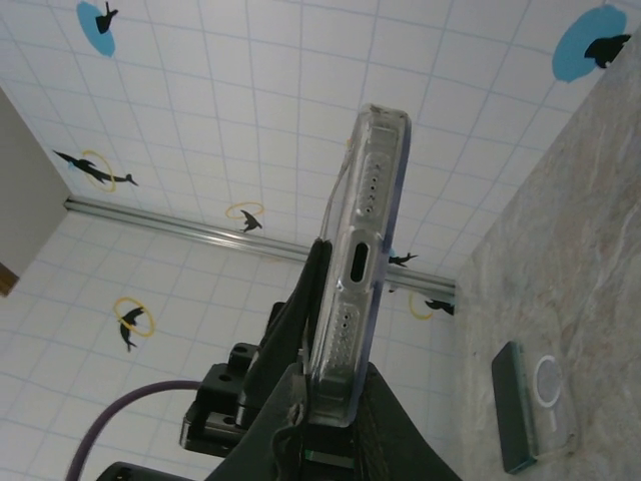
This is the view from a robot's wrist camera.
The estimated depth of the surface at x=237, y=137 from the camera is 692 mm.
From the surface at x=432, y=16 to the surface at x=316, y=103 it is 204 mm.
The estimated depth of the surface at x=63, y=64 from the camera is 642 mm.
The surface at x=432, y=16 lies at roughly 462 mm from the camera.
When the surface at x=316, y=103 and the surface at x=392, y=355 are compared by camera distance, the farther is the surface at x=392, y=355.
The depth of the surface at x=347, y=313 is 81 mm.
